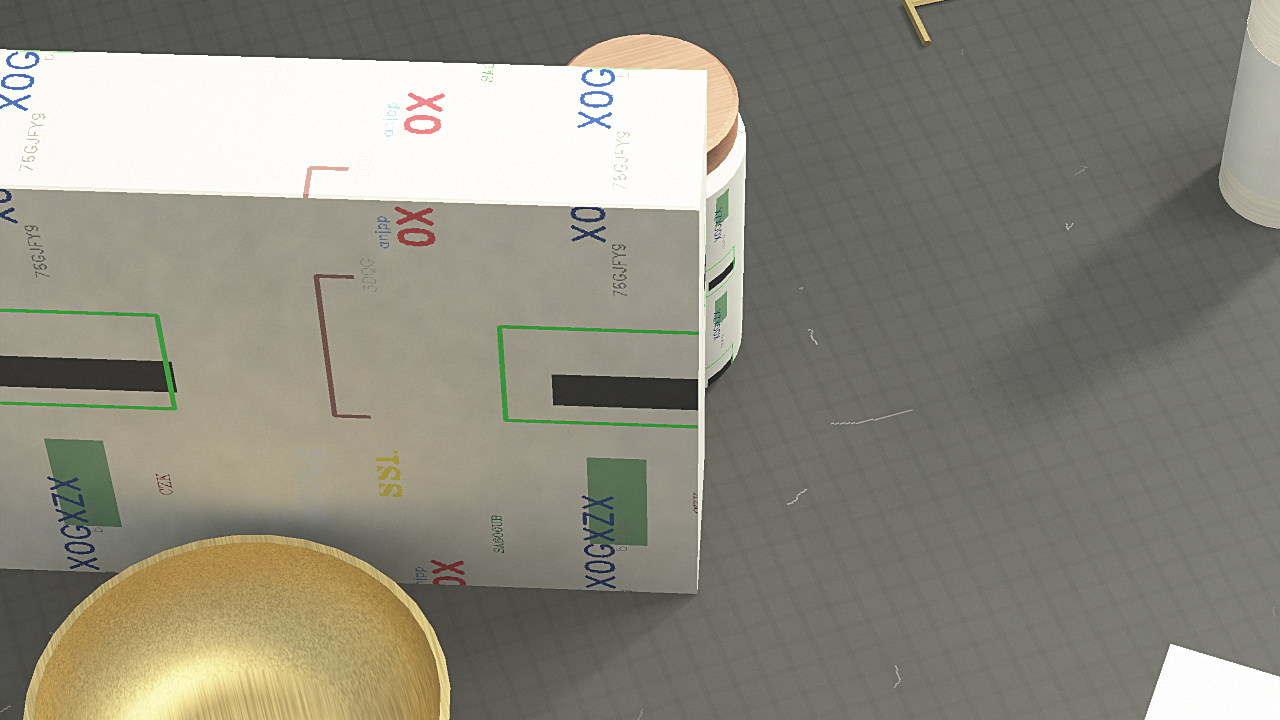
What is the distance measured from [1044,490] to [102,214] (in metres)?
0.347

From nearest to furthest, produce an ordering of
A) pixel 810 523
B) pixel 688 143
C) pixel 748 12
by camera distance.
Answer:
pixel 688 143 < pixel 810 523 < pixel 748 12

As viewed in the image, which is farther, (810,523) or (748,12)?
(748,12)

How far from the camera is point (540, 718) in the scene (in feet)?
3.449

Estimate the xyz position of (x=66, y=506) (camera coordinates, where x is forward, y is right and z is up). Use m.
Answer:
(1.062, -0.188, -0.048)

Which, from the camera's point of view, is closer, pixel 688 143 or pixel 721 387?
pixel 688 143

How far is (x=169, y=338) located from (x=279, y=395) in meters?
0.041

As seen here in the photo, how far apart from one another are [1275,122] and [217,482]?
1.290ft

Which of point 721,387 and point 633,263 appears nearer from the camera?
point 633,263

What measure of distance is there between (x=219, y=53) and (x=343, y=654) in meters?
0.294

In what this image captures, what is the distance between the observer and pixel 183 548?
1049 millimetres

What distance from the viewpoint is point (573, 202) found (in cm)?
93.6

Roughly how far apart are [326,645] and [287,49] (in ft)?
0.943

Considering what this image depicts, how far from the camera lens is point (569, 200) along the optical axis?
36.88 inches

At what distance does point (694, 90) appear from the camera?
3.164 ft

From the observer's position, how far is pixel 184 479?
1.047 meters

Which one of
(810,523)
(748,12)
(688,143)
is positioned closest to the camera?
(688,143)

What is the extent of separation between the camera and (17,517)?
1.068 m

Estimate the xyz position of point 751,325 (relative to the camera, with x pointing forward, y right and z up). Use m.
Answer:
(1.157, 0.040, 0.012)

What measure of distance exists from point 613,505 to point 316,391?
106 millimetres

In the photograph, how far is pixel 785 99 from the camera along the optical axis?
1228 mm

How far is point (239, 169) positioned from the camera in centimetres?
94.6

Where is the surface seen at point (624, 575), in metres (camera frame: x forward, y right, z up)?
(1.075, -0.005, -0.071)
